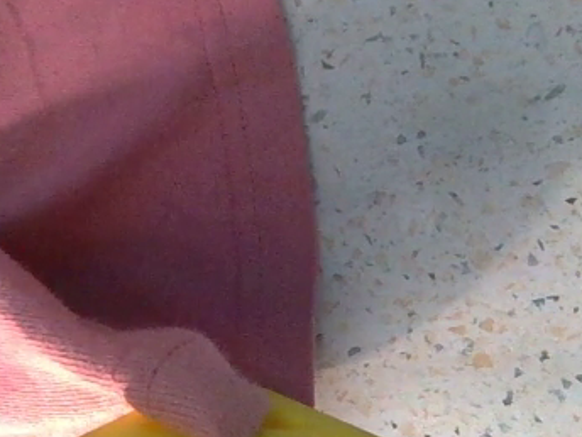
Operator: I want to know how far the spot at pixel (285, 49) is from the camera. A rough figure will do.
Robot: Somewhere near 16 centimeters.
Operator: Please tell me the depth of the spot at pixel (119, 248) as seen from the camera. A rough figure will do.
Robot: 18 centimeters or so.
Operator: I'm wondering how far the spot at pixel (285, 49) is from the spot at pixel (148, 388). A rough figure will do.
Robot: Looks like 10 centimeters.
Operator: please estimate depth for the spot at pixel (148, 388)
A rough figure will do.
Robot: Estimated at 8 centimeters.
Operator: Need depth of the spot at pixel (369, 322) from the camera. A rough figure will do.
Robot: About 17 centimeters from the camera.
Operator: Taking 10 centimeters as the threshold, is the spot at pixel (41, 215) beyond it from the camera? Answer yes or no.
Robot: Yes
